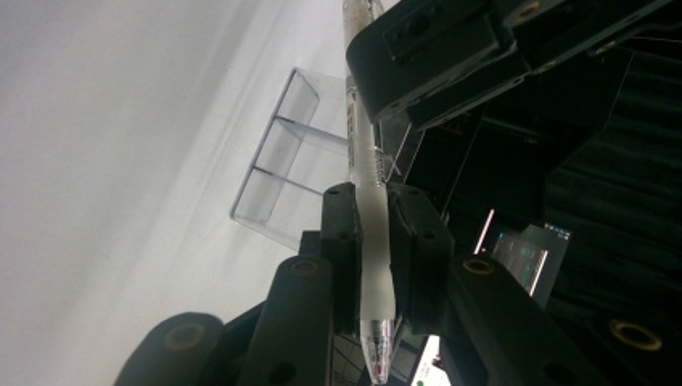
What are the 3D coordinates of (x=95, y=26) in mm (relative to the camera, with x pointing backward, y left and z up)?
(-137, 96, 65)

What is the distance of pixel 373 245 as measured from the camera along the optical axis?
86 millimetres

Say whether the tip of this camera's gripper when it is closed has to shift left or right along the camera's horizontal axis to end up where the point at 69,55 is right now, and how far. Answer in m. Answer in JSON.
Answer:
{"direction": "left", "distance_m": 0.112}

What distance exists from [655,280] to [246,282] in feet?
8.648

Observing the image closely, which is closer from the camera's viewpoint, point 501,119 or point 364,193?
point 364,193

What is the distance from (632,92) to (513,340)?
2.696m

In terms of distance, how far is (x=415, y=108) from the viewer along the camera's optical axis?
0.127m

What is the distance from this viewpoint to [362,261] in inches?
3.33

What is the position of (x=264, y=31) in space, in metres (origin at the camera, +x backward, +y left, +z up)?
(-0.225, 0.049, 0.104)

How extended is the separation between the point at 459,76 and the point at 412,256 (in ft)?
0.163

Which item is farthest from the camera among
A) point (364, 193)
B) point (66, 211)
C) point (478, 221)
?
point (478, 221)

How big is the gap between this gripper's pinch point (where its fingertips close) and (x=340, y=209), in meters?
0.028

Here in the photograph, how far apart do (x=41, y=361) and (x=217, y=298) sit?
0.127 meters

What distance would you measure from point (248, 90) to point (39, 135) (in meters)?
0.121

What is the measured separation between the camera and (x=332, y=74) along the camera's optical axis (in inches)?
12.86

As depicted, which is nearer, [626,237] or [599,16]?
[599,16]

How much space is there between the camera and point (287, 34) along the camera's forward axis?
0.246 metres

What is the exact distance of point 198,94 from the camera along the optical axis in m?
0.194

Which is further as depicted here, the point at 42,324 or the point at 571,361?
the point at 42,324

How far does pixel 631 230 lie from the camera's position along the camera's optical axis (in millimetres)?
2067

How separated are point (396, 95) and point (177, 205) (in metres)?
0.165

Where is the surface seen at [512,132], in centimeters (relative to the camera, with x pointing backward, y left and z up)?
(-183.5, -90.6, 31.4)

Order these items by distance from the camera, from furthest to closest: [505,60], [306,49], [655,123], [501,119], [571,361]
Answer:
[655,123] → [501,119] → [306,49] → [505,60] → [571,361]

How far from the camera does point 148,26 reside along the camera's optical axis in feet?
0.511

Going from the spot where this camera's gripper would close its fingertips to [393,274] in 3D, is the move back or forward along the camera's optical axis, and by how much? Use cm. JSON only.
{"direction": "back", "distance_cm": 2.9}

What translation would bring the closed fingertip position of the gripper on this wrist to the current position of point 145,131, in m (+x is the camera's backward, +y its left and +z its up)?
(-0.060, 0.106, 0.037)

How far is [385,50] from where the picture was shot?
0.302ft
